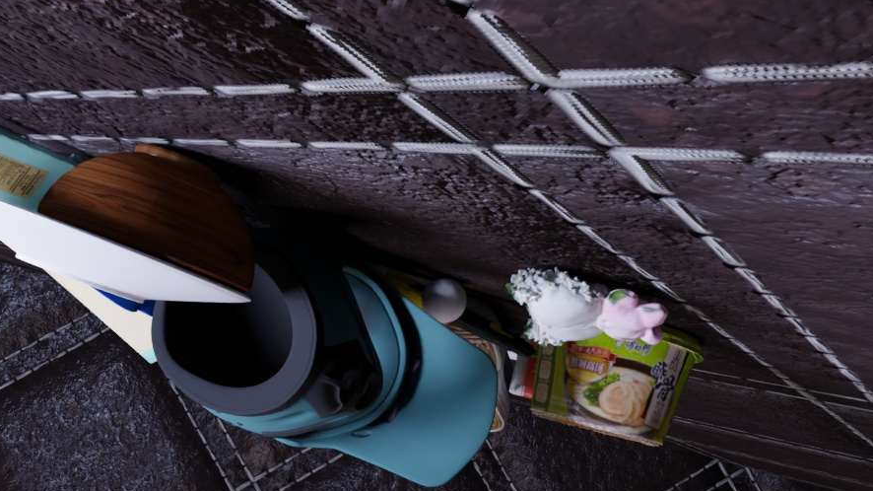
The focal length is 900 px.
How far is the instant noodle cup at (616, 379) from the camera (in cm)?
80.4
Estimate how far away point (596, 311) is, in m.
0.631
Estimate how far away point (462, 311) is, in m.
0.835
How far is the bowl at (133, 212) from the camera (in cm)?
60.4
